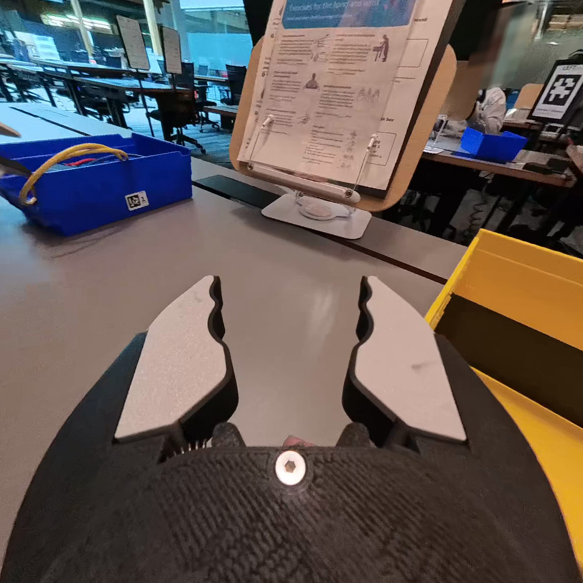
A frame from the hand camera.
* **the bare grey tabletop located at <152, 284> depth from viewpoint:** 353 mm
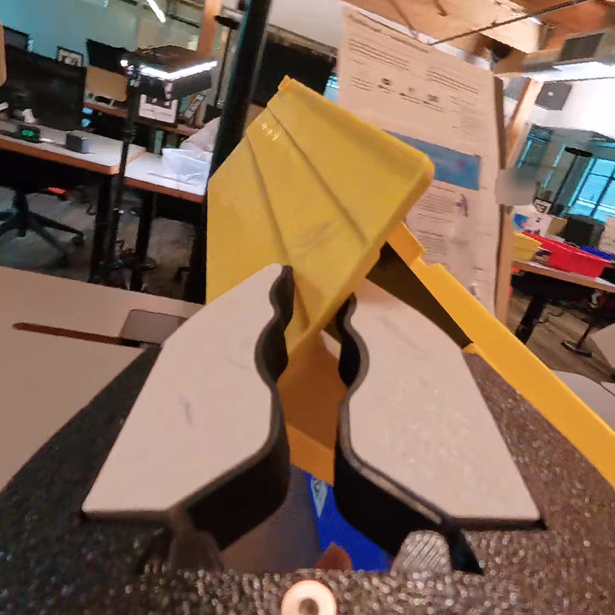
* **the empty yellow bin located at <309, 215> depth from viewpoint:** 148 mm
